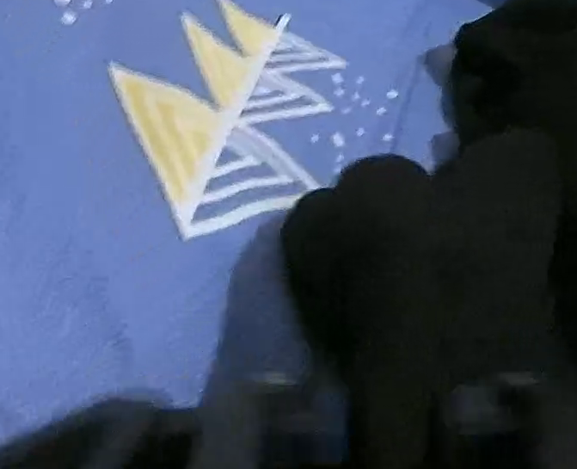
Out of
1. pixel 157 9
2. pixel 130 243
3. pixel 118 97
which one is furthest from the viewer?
pixel 157 9

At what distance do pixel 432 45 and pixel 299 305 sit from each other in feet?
0.661

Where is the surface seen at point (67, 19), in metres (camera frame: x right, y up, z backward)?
(-0.085, 0.078, -0.220)

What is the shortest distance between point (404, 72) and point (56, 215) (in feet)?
0.633

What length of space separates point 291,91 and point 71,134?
96 mm

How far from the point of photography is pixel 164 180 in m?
0.198

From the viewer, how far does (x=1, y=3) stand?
0.210 meters

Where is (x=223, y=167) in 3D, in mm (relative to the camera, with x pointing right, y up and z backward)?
(-22, 22, -211)

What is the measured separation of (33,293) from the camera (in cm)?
16.0

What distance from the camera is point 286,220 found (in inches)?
7.95

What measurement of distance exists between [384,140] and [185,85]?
0.089 m

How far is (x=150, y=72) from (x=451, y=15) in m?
0.219

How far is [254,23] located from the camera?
0.884ft

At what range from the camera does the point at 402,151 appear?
267mm

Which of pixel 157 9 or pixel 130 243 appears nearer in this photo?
pixel 130 243

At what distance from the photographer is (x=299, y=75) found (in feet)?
0.859

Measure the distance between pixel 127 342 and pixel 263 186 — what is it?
0.075 m

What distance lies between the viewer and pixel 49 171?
0.182 m

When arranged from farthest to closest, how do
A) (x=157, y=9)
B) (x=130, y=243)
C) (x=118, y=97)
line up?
(x=157, y=9) → (x=118, y=97) → (x=130, y=243)

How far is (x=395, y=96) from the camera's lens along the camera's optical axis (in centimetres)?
28.8

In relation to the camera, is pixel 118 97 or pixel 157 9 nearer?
pixel 118 97

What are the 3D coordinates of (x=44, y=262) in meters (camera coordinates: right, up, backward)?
(-0.067, -0.008, -0.167)
